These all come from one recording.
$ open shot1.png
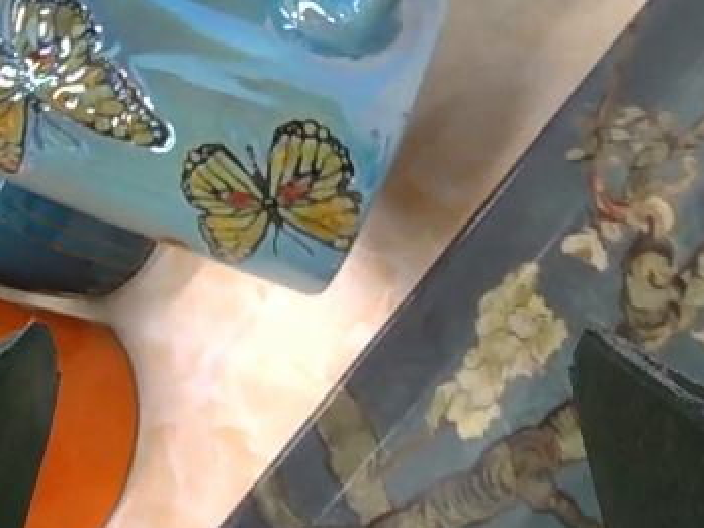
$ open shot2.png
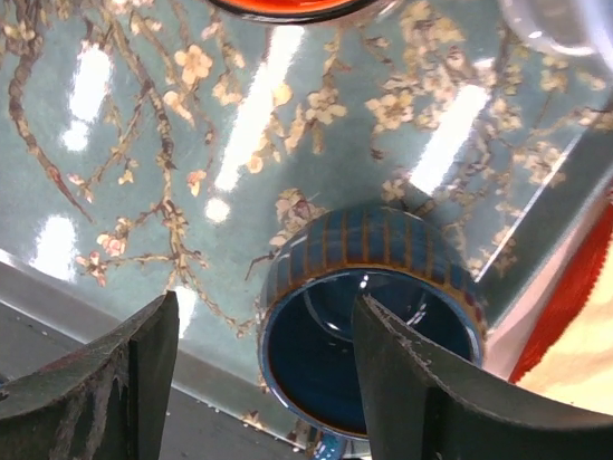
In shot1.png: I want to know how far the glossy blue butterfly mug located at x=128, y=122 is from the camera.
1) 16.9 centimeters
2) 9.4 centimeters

1

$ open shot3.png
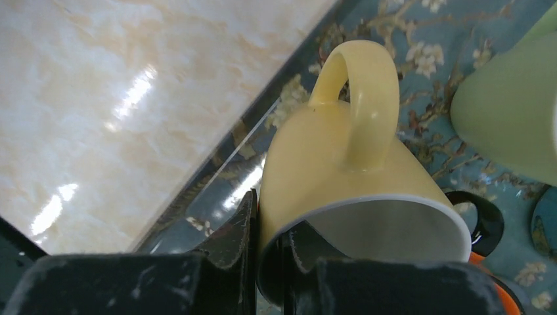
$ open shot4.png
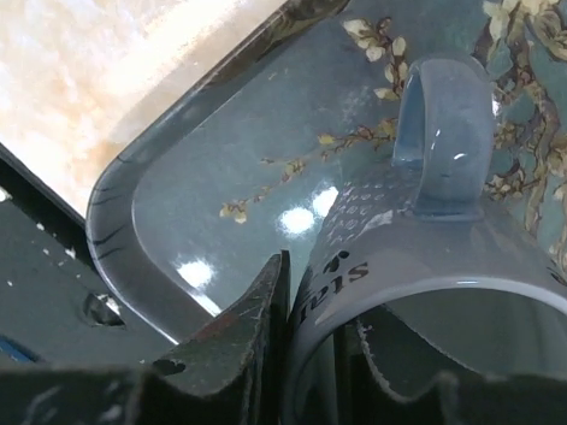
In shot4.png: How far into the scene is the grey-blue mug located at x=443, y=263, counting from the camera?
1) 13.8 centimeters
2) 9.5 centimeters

2

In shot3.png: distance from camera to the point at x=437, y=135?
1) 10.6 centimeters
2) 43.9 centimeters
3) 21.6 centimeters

3

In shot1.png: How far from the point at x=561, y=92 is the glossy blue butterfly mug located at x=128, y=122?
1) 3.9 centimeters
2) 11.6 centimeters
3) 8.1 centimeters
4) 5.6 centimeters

2

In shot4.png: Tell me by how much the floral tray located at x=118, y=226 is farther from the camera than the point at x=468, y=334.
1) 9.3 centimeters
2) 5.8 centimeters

2

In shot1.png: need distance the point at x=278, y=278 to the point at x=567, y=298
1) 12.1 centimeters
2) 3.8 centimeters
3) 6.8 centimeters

3

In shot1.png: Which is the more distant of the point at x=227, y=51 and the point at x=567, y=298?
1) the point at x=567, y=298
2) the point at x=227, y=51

1

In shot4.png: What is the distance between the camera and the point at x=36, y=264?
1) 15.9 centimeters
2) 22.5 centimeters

2

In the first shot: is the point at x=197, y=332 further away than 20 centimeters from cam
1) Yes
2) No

1

